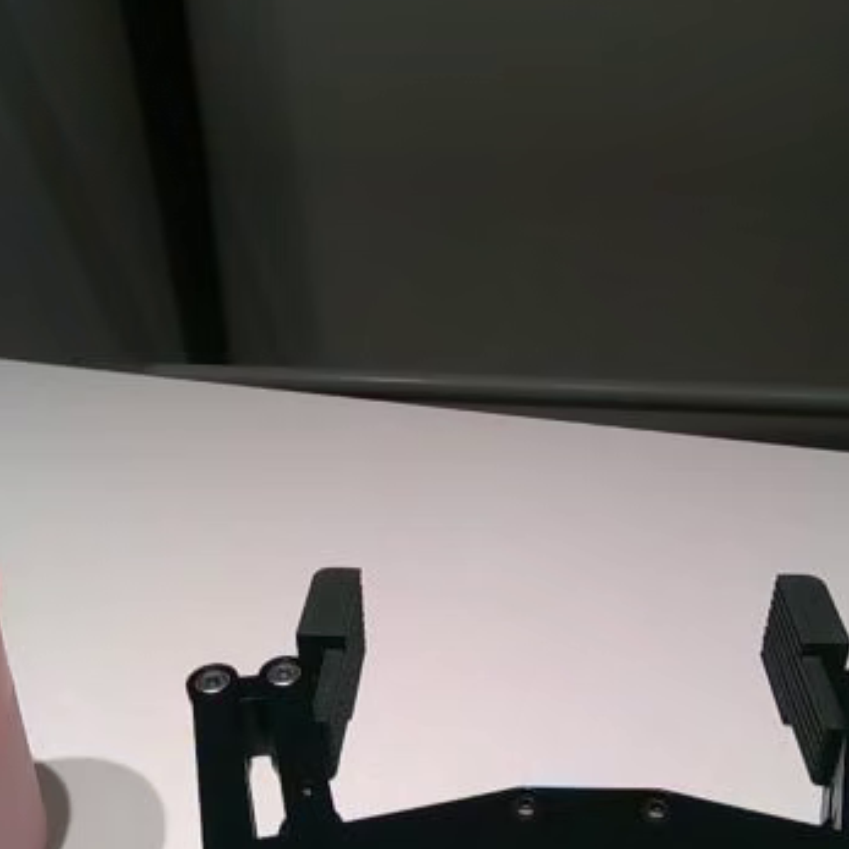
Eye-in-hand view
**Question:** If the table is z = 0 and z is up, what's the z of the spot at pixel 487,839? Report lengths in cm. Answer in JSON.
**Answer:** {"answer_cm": 12.6}

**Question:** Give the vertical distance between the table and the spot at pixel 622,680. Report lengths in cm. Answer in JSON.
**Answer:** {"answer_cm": 0.0}

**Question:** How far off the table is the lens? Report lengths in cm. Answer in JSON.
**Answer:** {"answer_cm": 21.9}

